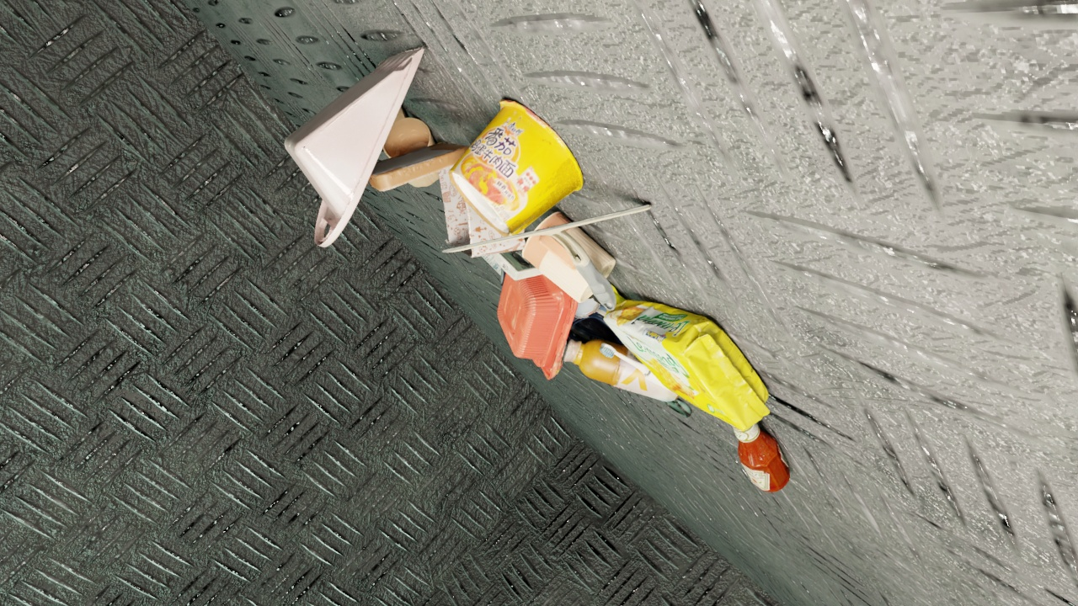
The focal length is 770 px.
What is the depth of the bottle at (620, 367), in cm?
122.3
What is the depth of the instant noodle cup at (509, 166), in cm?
92.1
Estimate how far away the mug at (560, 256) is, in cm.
105.9
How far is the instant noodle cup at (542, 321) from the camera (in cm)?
121.7
